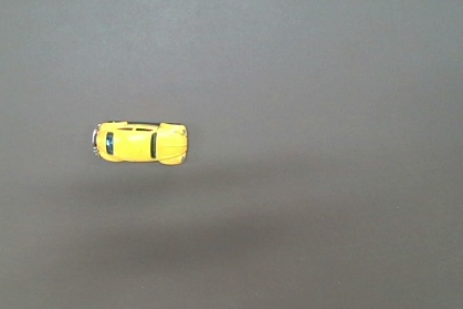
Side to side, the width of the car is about 0.044 m.
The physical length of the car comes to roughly 0.111 m.
